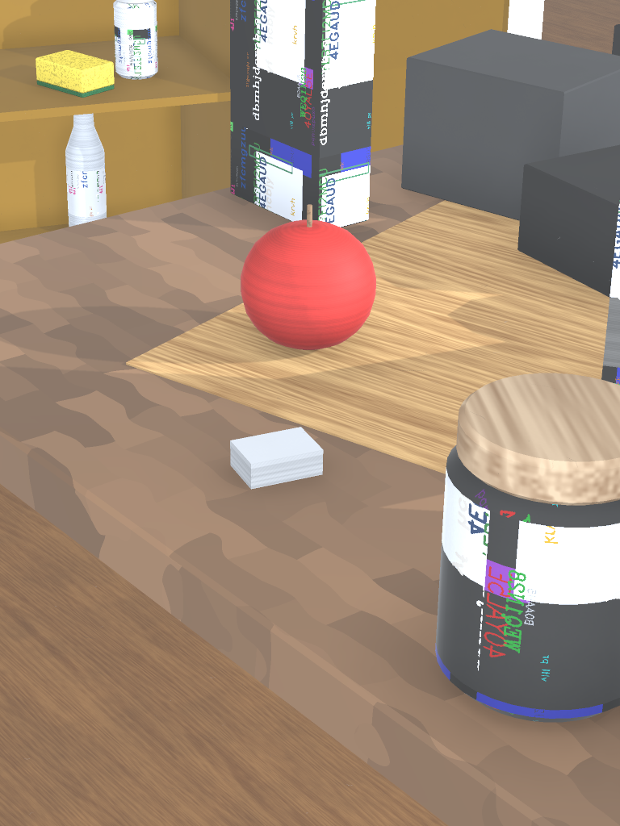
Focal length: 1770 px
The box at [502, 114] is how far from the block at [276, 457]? 33.8 centimetres.
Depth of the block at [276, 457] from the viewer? 70.9 centimetres.
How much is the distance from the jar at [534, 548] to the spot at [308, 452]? 18.9 centimetres.
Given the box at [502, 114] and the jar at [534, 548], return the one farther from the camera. The box.
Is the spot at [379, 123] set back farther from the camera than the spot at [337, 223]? Yep.
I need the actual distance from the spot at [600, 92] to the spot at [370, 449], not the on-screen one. 32.6 centimetres.
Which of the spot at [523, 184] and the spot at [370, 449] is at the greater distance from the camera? The spot at [523, 184].
